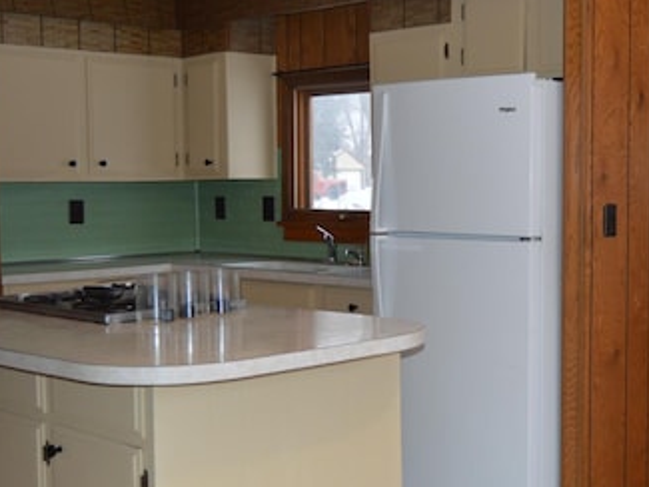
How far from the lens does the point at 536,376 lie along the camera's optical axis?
12.5ft

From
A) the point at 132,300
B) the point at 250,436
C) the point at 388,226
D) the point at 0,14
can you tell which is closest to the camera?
the point at 250,436

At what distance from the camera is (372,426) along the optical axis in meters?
3.10

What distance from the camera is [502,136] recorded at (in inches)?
151

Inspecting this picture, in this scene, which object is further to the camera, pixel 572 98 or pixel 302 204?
pixel 302 204

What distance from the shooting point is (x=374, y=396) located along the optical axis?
10.2ft

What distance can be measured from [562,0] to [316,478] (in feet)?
7.05

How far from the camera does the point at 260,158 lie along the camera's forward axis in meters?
5.90

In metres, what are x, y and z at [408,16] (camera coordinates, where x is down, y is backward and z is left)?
(-1.00, -4.91, -0.37)

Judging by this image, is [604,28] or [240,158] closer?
[604,28]

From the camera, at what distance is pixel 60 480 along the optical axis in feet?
9.60

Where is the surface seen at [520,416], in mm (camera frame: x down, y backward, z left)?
(601, -3833, -680)

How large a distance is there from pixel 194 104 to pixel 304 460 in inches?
133

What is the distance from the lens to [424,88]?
406 cm

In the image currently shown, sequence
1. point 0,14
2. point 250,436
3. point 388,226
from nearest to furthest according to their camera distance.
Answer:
1. point 250,436
2. point 388,226
3. point 0,14

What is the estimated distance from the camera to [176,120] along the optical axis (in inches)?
238

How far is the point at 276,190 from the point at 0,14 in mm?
1626

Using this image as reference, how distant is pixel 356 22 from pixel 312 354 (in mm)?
3028

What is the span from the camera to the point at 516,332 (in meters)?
3.83

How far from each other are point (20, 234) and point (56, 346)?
122 inches

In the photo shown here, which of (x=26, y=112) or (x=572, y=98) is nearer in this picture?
(x=572, y=98)

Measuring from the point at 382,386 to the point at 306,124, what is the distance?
117 inches

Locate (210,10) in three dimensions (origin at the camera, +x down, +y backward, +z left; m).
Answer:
(-1.20, -5.82, 0.58)
